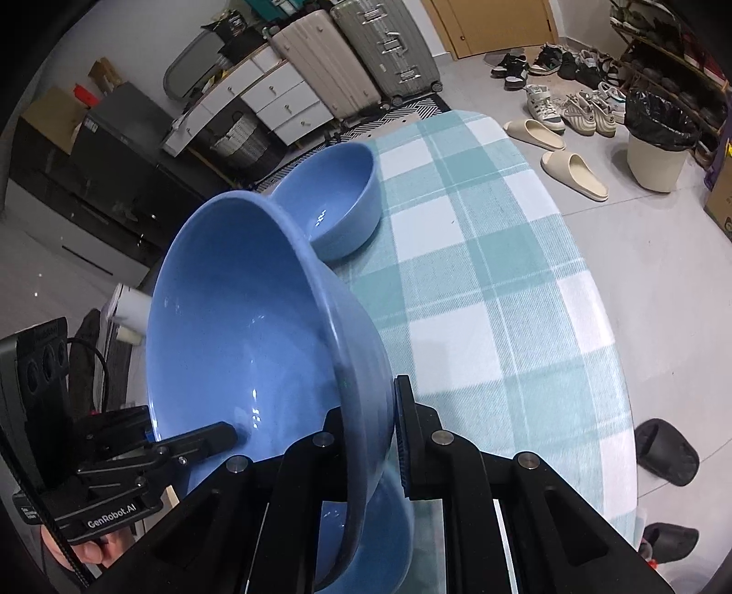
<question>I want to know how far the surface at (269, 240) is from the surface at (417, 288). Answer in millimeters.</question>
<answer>193</answer>
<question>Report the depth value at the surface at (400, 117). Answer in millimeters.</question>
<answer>1189</answer>
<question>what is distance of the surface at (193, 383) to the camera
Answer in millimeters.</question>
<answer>148</answer>
